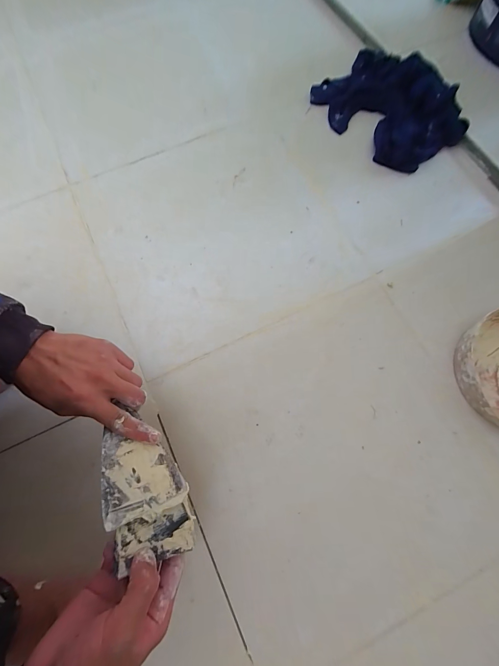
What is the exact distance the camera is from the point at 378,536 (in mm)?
366

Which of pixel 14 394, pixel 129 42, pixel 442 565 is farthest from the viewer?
pixel 129 42

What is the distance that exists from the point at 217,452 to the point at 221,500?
0.060 metres

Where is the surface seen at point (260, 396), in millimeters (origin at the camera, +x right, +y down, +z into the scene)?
(17, 93, 420)

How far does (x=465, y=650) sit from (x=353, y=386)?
319 millimetres

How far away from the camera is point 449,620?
339 mm

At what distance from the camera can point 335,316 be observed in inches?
17.80

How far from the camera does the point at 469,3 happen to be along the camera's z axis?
24.70 inches

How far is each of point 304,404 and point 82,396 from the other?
11.17 inches

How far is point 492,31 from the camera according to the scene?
22.11 inches

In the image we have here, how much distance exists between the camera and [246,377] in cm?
42.8

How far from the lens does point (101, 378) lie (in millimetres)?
288

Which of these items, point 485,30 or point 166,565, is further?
point 485,30

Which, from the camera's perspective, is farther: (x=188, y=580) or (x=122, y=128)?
(x=122, y=128)

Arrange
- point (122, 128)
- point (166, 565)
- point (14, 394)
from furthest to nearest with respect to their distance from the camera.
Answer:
1. point (122, 128)
2. point (14, 394)
3. point (166, 565)

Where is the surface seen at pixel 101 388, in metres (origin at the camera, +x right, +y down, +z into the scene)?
(-0.148, 0.056, 0.285)

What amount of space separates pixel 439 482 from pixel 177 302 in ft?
1.491

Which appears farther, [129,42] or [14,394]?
[129,42]

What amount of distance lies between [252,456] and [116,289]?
1.098 feet

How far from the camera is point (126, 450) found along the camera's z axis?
28.5 cm

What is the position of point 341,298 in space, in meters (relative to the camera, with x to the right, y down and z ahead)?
(0.149, -0.057, 0.462)

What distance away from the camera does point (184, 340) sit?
444mm

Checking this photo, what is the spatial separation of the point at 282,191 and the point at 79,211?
14.61 inches
